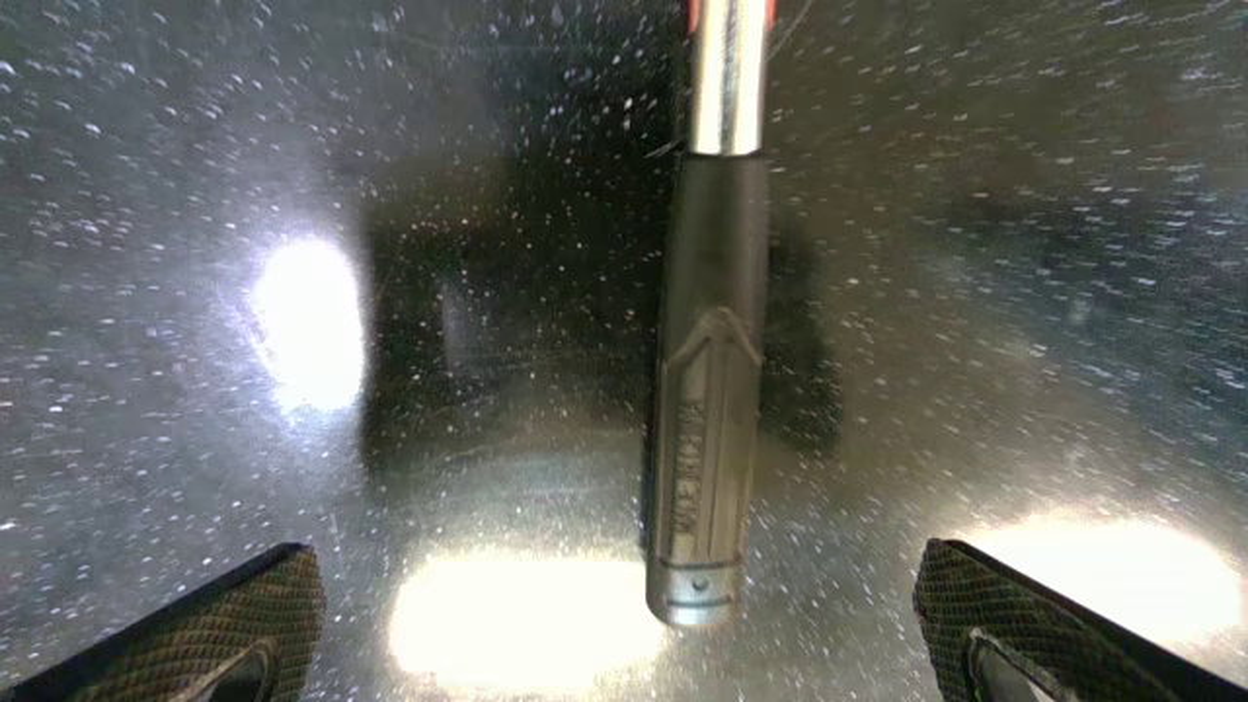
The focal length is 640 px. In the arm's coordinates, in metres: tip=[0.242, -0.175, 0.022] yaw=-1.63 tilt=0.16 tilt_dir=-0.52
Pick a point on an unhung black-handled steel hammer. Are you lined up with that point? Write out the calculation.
Unhung black-handled steel hammer: at (704, 390)
Going straight down, the gripper lands at: (617, 498)
Offset right in the image ≈ 0.012 m
Offset up in the image ≈ 0.025 m
Image right, in the arm's axes = (cos(yaw), sin(yaw)) = (cos(-1.63), sin(-1.63)) = (-0.059, -0.998)
Image up, in the arm's axes = (-sin(yaw), cos(yaw)) = (0.998, -0.059)
Move = offset right · image right + offset up · image up = 0.012 · (-0.059, -0.998) + 0.025 · (0.998, -0.059) = (0.024, -0.013) m
New position = tip + move = (0.242, -0.175) + (0.024, -0.013) = (0.266, -0.188) m
Length of the move = √(0.024² + (-0.013)²) = 0.027 m
Lined up (within 0.02 m)? 0.027 ≥ 0.02, so no
